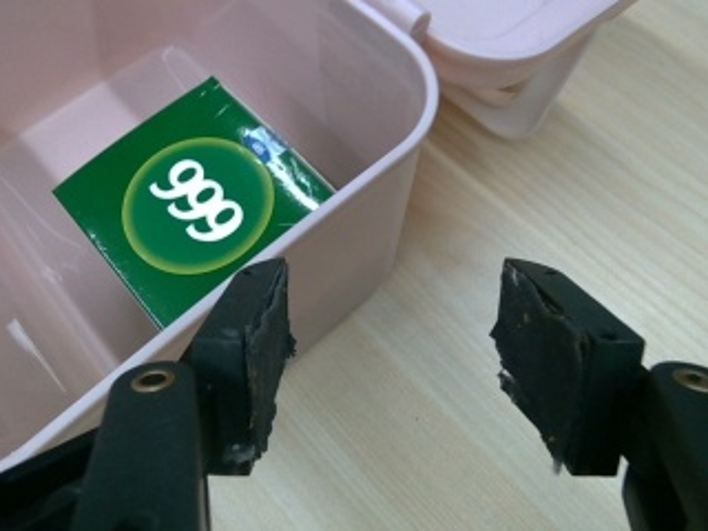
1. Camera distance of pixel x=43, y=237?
9.8 in.
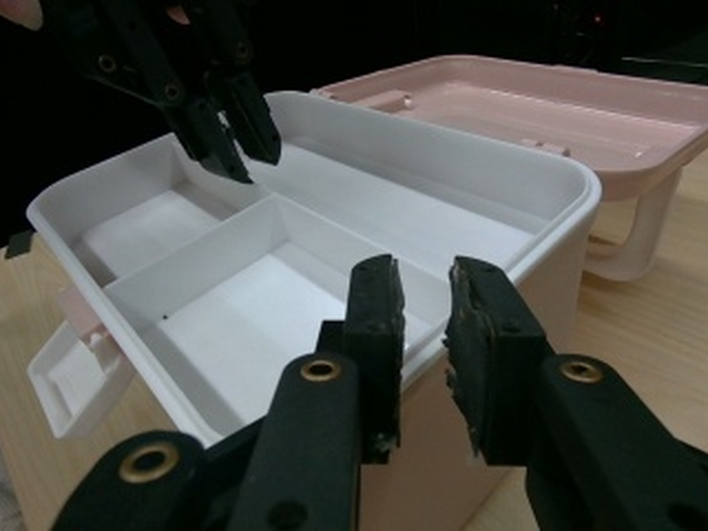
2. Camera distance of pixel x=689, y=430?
8.5 in.
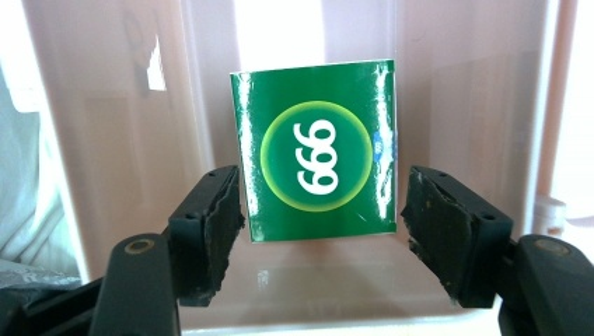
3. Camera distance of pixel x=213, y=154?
8.8 in.
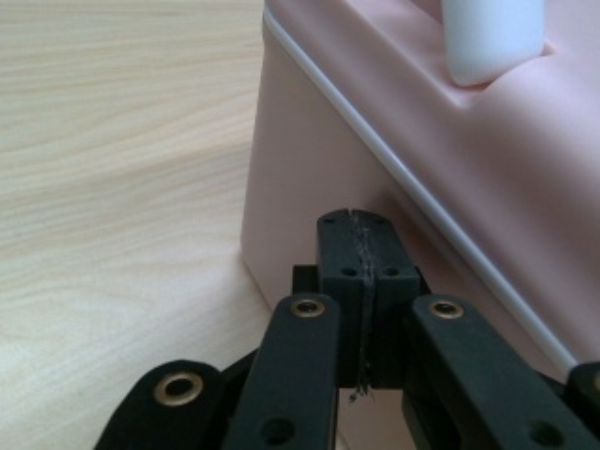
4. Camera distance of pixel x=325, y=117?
4.8 in.
